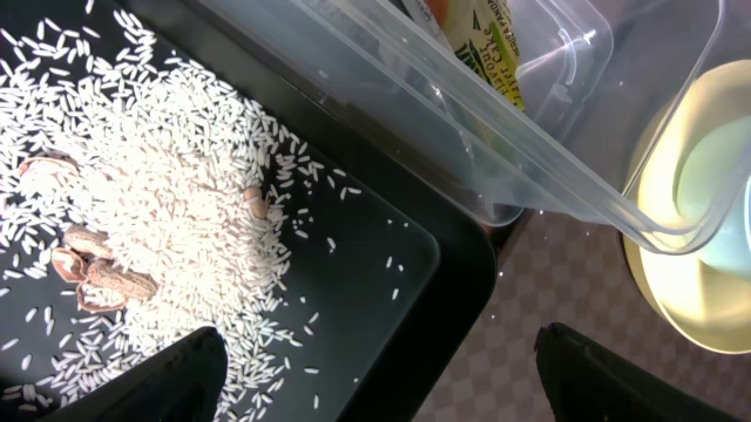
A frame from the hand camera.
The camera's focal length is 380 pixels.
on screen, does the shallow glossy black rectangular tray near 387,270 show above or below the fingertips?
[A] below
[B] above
[B]
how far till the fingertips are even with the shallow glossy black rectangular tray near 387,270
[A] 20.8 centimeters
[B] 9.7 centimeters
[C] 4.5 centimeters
[B]
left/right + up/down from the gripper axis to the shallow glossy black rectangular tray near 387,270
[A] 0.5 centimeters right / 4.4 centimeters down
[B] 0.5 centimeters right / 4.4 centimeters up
[A]
